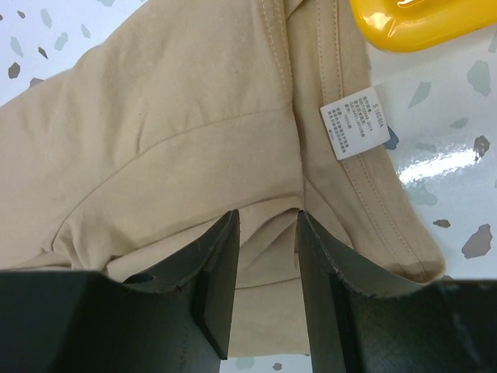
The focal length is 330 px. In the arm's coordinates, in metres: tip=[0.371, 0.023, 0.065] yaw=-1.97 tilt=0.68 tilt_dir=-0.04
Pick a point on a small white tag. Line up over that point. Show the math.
Small white tag: pixel (354, 119)
Going straight down, the gripper lands at: (290, 190)
Offset right in the picture: about 0.035 m
Offset up in the picture: about 0.043 m
Picture right, in the arm's axes = (cos(yaw), sin(yaw)) = (cos(-1.97), sin(-1.97)) = (-0.389, -0.921)
Picture up, in the arm's axes = (-sin(yaw), cos(yaw)) = (0.921, -0.389)
Move = offset right * picture right + offset up * picture up = 0.035 * (-0.389, -0.921) + 0.043 * (0.921, -0.389) = (0.026, -0.049) m
Goal = tip + move = (0.371, 0.023) + (0.026, -0.049) = (0.397, -0.026) m
Length of the move = sqrt(0.026^2 + (-0.049)^2) = 0.055 m
Lined up already (within 0.02 m)? 0.055 >= 0.02, so no
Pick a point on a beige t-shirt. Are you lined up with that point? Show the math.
Beige t-shirt: pixel (184, 121)
Going straight down, the gripper lands at: (290, 190)
Offset right in the picture: about -0.063 m
Offset up in the picture: about 0.041 m
Picture right, in the arm's axes = (cos(yaw), sin(yaw)) = (cos(-1.97), sin(-1.97)) = (-0.389, -0.921)
Picture up, in the arm's axes = (-sin(yaw), cos(yaw)) = (0.921, -0.389)
Move = offset right * picture right + offset up * picture up = -0.063 * (-0.389, -0.921) + 0.041 * (0.921, -0.389) = (0.062, 0.042) m
Goal = tip + move = (0.371, 0.023) + (0.062, 0.042) = (0.433, 0.065) m
Length of the move = sqrt(0.062^2 + 0.042^2) = 0.075 m
Lined up (within 0.02 m)? 0.075 >= 0.02, so no
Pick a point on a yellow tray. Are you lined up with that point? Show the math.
Yellow tray: pixel (404, 13)
Going straight down, the gripper lands at: (290, 190)
Offset right in the picture: about 0.050 m
Offset up in the picture: about 0.081 m
Picture right, in the arm's axes = (cos(yaw), sin(yaw)) = (cos(-1.97), sin(-1.97)) = (-0.389, -0.921)
Picture up, in the arm's axes = (-sin(yaw), cos(yaw)) = (0.921, -0.389)
Move = offset right * picture right + offset up * picture up = 0.050 * (-0.389, -0.921) + 0.081 * (0.921, -0.389) = (0.055, -0.078) m
Goal = tip + move = (0.371, 0.023) + (0.055, -0.078) = (0.426, -0.055) m
Length of the move = sqrt(0.055^2 + (-0.078)^2) = 0.095 m
Lined up (within 0.02 m)? 0.095 >= 0.02, so no
